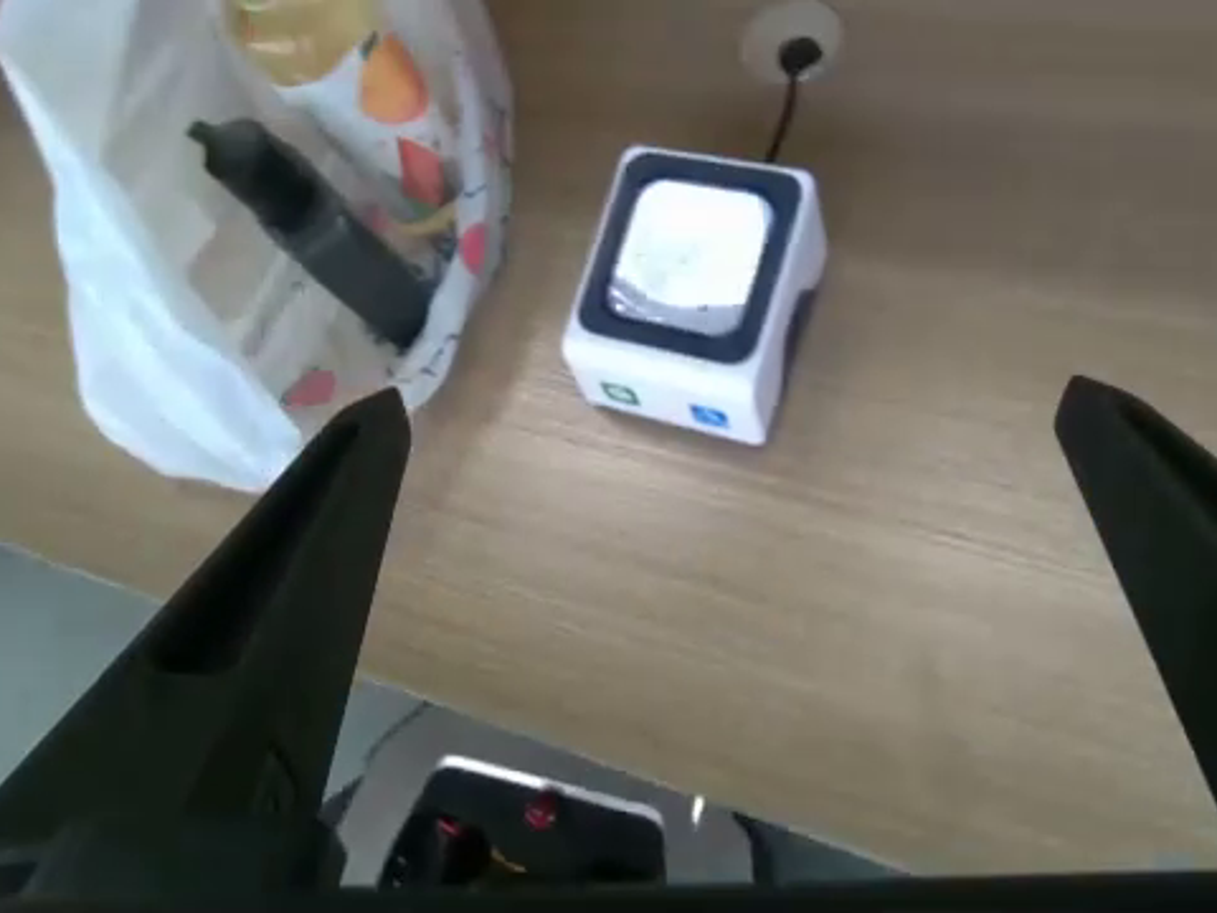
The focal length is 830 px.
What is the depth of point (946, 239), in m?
0.402
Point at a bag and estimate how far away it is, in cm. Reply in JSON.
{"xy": [224, 353], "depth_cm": 37.9}
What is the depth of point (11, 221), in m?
0.534
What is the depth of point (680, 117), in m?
0.454
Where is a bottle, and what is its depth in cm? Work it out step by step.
Position in the image: (264, 173)
Edges: (286, 251), (342, 195)
Span in pixels = √((342 − 286)² + (251 − 195)²) = 79 px
True span ≈ 3.7 cm
Distance from the camera = focal length × true span ÷ span in pixels = 830 × 3.7 ÷ 79 = 38.9 cm
